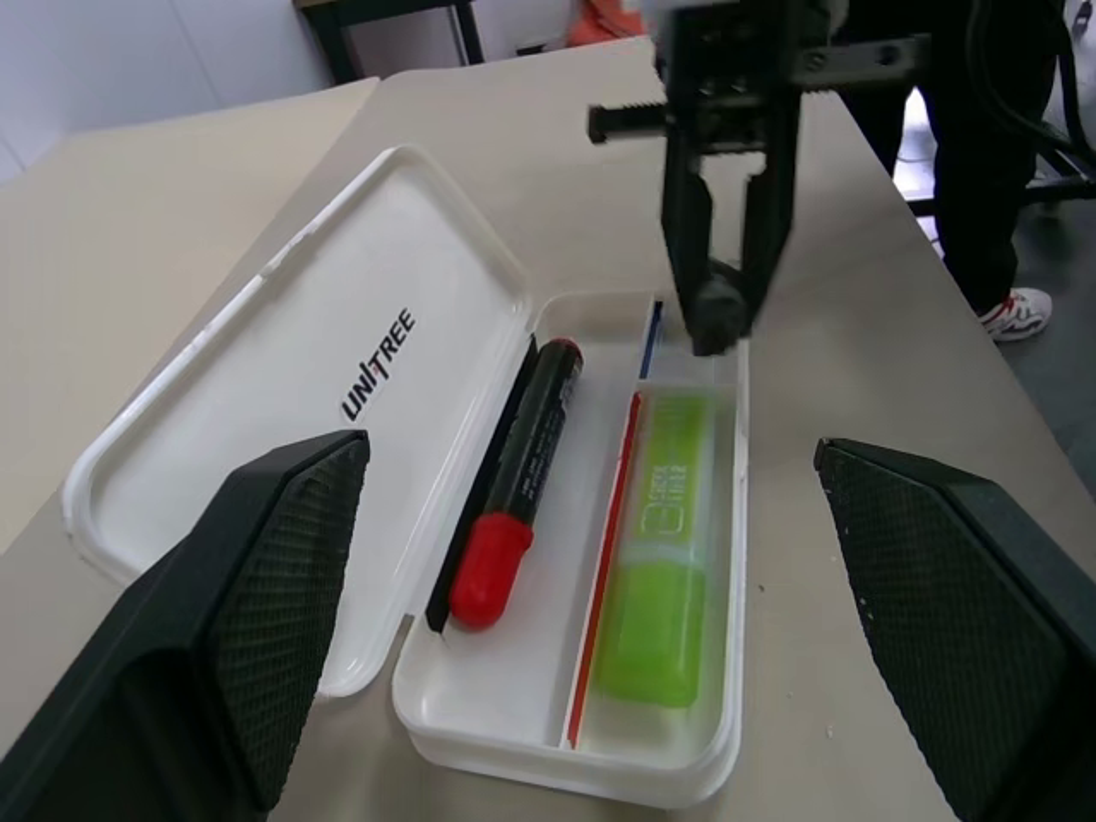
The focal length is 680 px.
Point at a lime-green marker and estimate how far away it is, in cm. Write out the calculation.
Location: (653, 617)
Opposite edges: (619, 544), (706, 551)
Apparent size = √((706 − 619)² + (551 − 544)²) = 87 px
Actual size ≈ 2.5 cm
Depth = focal length × actual size ÷ apparent size = 680 × 2.5 ÷ 87 = 19.5 cm
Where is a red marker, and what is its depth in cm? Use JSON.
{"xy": [500, 540], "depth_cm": 21.0}
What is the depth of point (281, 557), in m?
0.071
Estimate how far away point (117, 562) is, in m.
0.139
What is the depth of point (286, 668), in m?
0.071
